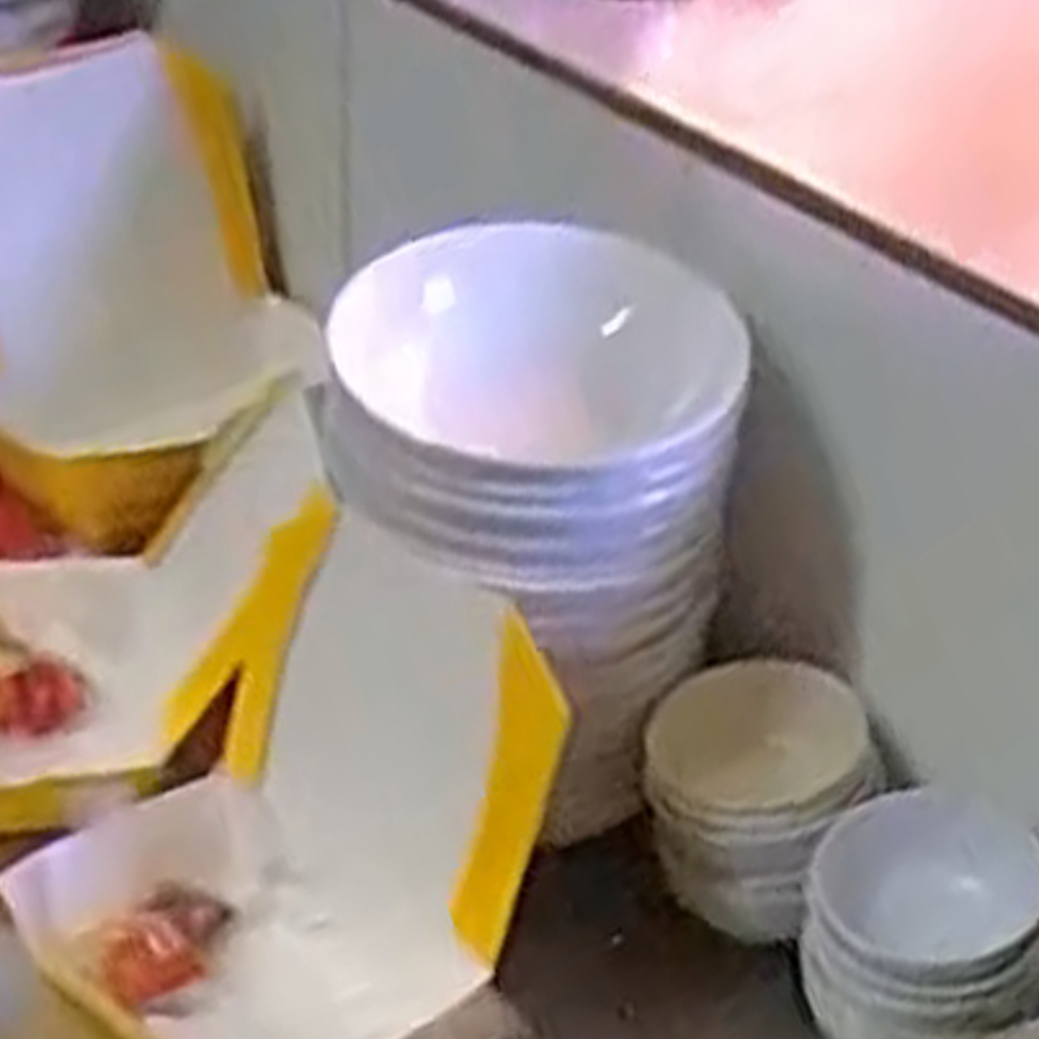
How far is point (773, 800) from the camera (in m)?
0.838
